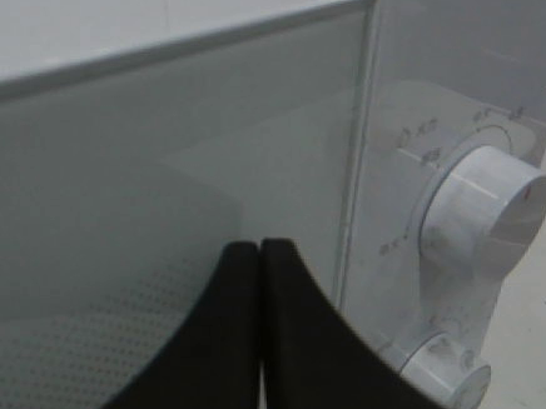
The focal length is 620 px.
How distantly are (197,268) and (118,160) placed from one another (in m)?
0.032

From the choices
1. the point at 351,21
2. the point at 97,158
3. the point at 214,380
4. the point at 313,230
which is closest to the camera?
the point at 214,380

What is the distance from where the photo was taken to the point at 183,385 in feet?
0.239

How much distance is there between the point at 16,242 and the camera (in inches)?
3.64

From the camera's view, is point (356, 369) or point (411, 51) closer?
point (356, 369)

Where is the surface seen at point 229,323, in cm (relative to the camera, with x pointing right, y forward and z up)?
(-0.6, 8.8, -1.7)

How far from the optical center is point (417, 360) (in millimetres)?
209

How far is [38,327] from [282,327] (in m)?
0.042

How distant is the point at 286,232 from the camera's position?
0.135 m

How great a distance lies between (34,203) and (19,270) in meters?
0.011

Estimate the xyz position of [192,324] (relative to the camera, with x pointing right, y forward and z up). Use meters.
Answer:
(-0.011, 0.088, -0.017)

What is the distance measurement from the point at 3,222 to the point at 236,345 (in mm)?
38

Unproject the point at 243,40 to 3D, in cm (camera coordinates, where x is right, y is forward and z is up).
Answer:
(-0.5, 10.4, 2.8)

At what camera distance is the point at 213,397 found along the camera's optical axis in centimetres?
7.0

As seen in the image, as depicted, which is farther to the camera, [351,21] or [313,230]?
[313,230]

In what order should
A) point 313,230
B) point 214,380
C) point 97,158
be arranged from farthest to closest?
point 313,230 → point 97,158 → point 214,380

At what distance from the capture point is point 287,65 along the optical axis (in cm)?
11.3

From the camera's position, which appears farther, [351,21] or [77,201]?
[351,21]

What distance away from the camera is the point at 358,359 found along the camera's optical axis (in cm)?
7.9

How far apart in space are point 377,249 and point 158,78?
0.295ft

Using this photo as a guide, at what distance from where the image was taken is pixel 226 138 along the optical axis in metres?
0.111

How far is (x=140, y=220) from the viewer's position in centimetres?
10.6
